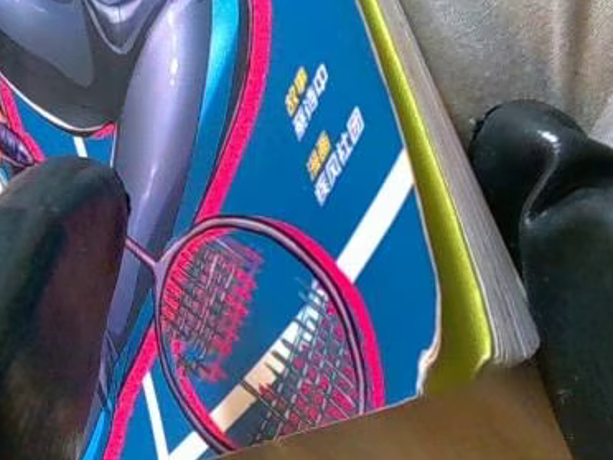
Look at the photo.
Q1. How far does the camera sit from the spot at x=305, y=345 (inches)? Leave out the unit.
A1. 3.8

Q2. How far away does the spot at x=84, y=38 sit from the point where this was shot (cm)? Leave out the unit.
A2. 13.3

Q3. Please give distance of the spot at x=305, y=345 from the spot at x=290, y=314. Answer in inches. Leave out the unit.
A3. 0.2

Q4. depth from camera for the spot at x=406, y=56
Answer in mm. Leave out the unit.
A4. 95

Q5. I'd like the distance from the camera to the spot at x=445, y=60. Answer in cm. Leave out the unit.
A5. 10.4

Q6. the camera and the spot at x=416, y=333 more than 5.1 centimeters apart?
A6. yes

